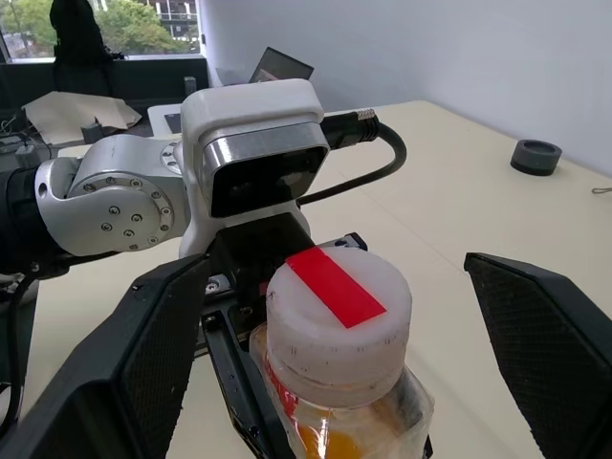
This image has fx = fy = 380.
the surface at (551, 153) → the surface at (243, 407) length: 63.8 centimetres.
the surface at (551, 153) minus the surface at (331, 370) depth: 48.8 centimetres.
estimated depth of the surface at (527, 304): 7.6 centimetres.
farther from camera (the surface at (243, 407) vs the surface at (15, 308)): The surface at (15, 308).
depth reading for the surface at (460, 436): 24.8 centimetres.
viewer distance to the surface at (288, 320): 9.6 centimetres.
